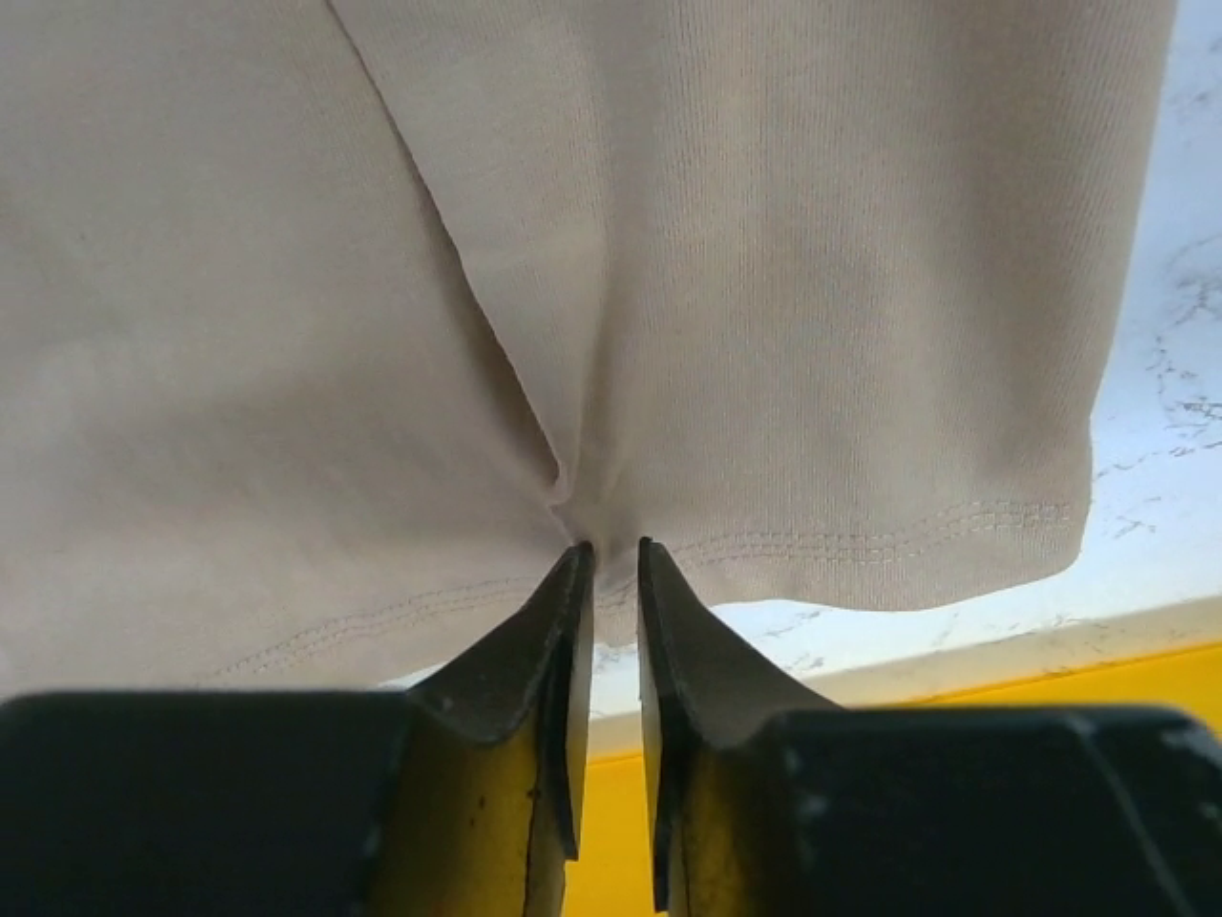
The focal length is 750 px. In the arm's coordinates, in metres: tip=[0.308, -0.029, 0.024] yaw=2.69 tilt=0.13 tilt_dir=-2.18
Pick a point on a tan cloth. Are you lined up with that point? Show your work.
Tan cloth: pixel (396, 297)
Going straight down, the gripper lands at: (613, 533)
Gap right in the picture ≈ -0.034 m
Gap up in the picture ≈ 0.052 m
Picture right, in the arm's axes = (cos(yaw), sin(yaw)) = (cos(2.69), sin(2.69)) = (-0.900, 0.436)
Picture up, in the arm's axes = (-sin(yaw), cos(yaw)) = (-0.436, -0.900)
Move = gap right × picture right + gap up × picture up = -0.034 × (-0.900, 0.436) + 0.052 × (-0.436, -0.900) = (0.008, -0.062) m
Goal = tip + move = (0.308, -0.029) + (0.008, -0.062) = (0.316, -0.091) m
Distance to move = √(0.008² + (-0.062)²) = 0.063 m
Lined up (within 0.02 m)? 0.063 ≥ 0.02, so no
